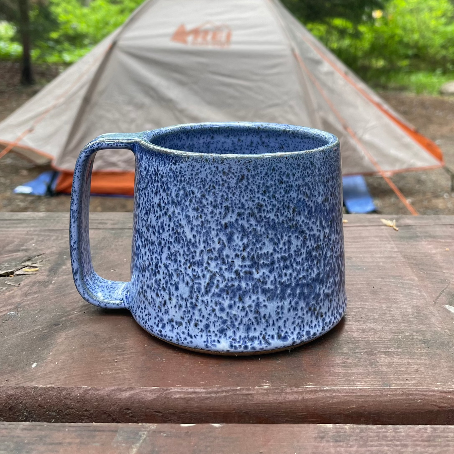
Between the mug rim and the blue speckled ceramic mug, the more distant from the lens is the mug rim.
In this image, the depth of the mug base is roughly thirty-four centimetres.
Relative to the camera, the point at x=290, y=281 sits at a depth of thirty-four centimetres.
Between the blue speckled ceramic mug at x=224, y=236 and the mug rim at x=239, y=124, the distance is eight centimetres.
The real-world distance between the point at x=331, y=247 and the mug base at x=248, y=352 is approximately six centimetres.
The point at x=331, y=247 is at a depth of thirty-five centimetres.
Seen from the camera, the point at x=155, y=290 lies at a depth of thirty-five centimetres.
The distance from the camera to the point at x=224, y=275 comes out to thirty-three centimetres.
